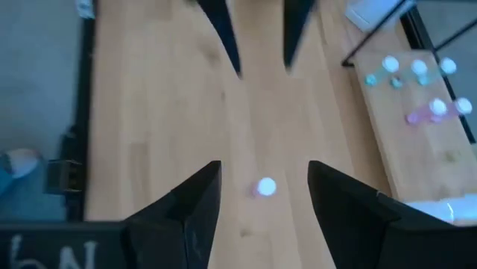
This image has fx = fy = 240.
### Would the whitish cap @ (x=390, y=62) be too far for the gripper if its fingertips can move just 700 millimetres?
[1] Yes
[2] No
2

### Estimate from the photo: is the small bottle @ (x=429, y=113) more than 1000 millimetres from the gripper's fingertips in a straight line?
[1] No
[2] Yes
1

